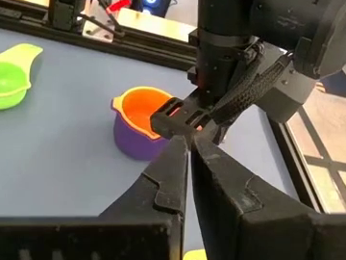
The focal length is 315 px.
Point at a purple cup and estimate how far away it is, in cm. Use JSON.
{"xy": [137, 139], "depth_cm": 36.1}
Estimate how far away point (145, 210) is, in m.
0.060
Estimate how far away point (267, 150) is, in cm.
46.5
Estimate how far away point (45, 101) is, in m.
0.408
